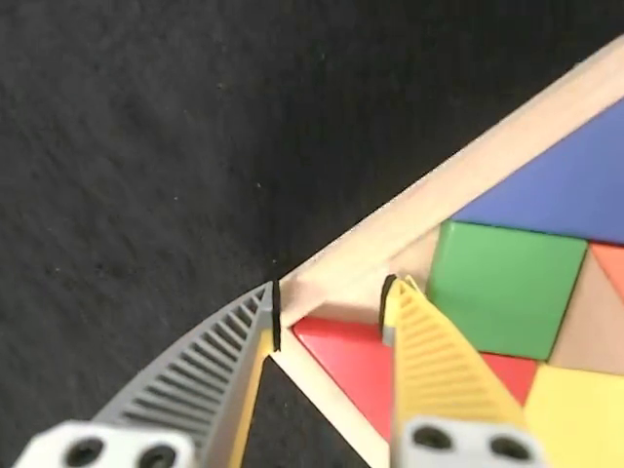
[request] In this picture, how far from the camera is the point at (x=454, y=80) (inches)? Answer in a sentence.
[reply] The camera is separated from the point at (x=454, y=80) by 4.1 in.
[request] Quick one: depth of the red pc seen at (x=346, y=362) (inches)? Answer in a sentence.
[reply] The camera's distance to the red pc seen at (x=346, y=362) comes out to 4.8 in.
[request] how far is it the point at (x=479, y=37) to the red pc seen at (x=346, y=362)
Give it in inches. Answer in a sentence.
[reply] As the crow flies, the point at (x=479, y=37) to the red pc seen at (x=346, y=362) is 3.4 in.
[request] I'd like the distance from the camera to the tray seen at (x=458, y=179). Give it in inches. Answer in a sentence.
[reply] In this image, the depth of the tray seen at (x=458, y=179) is roughly 4.2 in.
